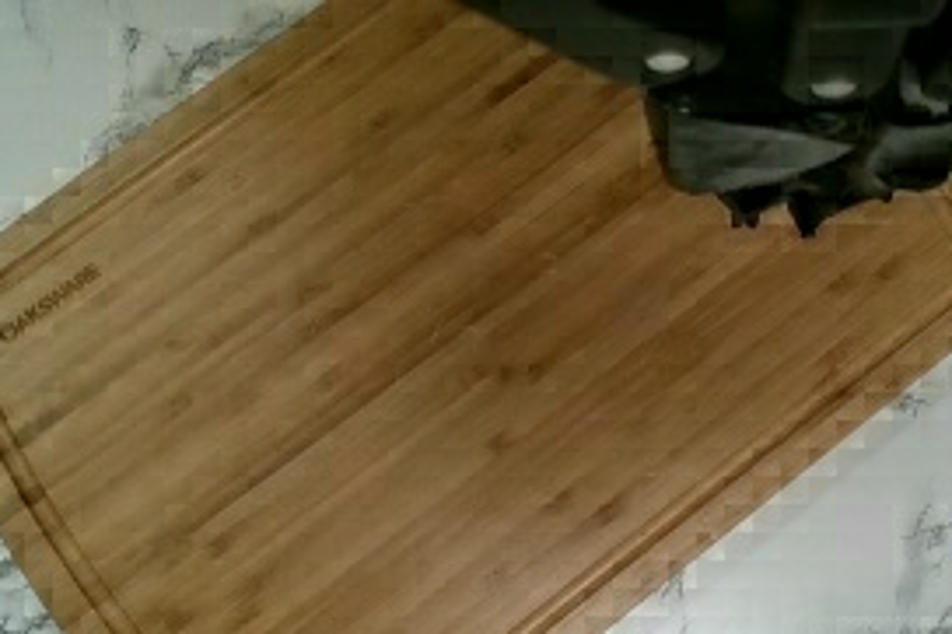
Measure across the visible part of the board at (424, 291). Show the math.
Actual span ~ 29.1 cm
Endpoints: (242, 65), (657, 580)
Span in the image = sqrt((657 - 242)**2 + (580 - 65)**2) = 661 px
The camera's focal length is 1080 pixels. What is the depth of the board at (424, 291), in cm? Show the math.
Depth = focal length * actual span / span in the image = 1080 * 29.1 / 661 = 47.5 cm
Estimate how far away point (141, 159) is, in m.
0.476
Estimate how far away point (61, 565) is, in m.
0.444
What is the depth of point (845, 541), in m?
0.457
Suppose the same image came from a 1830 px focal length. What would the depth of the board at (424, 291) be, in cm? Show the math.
Depth = focal length * actual span / span in the image = 1830 * 29.1 / 661 = 80.6 cm
